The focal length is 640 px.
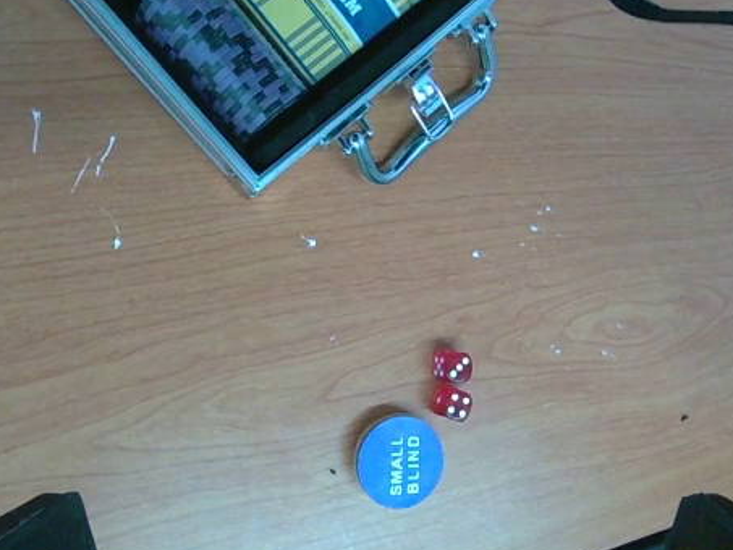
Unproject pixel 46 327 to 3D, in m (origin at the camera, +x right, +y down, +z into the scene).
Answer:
(-0.141, 0.023, 0.279)

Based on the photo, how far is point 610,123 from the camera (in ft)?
1.281

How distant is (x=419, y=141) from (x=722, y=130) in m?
0.229

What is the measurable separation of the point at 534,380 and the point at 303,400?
13.6 centimetres

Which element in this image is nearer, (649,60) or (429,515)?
(429,515)

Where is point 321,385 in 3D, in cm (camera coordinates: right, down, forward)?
(-2.3, 5.6, 31.8)

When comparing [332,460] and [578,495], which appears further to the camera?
[578,495]

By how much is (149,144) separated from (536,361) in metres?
0.236

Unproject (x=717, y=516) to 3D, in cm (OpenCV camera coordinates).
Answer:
(4.6, 3.2, 8.1)

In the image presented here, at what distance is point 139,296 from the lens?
293mm

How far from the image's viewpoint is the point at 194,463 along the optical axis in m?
0.295

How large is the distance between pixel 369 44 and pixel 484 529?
0.262 m

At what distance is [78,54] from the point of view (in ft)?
0.961

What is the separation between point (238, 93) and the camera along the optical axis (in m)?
0.276

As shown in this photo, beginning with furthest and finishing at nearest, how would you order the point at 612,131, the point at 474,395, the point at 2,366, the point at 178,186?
the point at 612,131, the point at 474,395, the point at 178,186, the point at 2,366

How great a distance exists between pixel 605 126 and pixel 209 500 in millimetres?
311

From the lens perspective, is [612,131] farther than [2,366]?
Yes

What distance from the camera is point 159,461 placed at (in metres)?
0.290

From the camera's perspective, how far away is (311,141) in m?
0.290

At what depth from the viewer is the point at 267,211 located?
1.036 ft

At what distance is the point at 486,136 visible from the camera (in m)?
0.361

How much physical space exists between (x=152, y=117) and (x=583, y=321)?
26.1 centimetres

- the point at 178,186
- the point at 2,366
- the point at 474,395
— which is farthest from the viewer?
the point at 474,395
